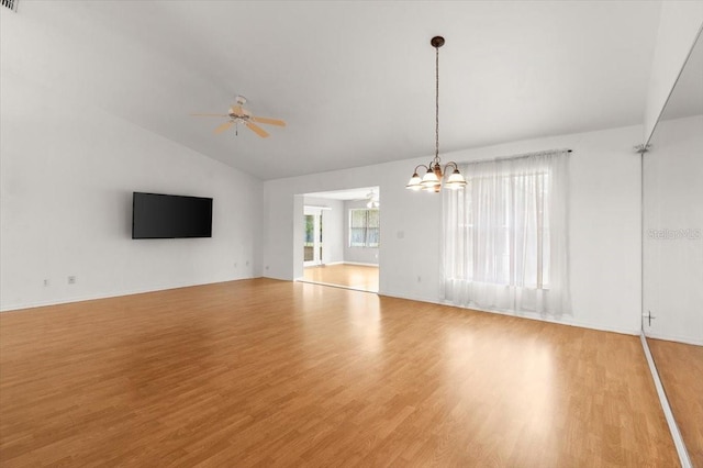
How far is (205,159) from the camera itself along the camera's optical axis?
312 inches

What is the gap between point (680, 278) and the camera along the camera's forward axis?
2533mm

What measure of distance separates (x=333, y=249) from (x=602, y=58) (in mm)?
10089

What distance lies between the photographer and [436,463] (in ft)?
6.17

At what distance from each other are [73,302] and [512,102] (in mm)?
8151

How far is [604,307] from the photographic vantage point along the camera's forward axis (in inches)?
174

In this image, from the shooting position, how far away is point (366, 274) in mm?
9891

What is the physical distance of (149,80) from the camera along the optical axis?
4.97 metres

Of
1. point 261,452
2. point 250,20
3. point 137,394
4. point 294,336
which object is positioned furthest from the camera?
point 294,336

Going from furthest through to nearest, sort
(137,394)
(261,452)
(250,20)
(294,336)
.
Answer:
(294,336) → (250,20) → (137,394) → (261,452)

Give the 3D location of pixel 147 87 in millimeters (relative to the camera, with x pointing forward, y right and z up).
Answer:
(5184, -3385, 2436)

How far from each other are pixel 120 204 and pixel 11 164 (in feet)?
5.44

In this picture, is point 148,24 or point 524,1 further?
point 148,24

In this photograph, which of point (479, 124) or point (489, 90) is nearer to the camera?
point (489, 90)

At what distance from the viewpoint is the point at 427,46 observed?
11.1 feet

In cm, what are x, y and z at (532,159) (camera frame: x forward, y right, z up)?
(493, 285, 117)

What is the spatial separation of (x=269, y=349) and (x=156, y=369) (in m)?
1.13

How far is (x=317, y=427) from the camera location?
7.26 ft

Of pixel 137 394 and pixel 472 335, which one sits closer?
pixel 137 394

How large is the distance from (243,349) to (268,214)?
19.7ft

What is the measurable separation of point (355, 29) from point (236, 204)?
638 cm

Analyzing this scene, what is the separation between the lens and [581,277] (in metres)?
4.57

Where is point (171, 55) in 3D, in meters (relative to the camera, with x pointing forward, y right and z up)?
(4.26, -2.45, 2.44)
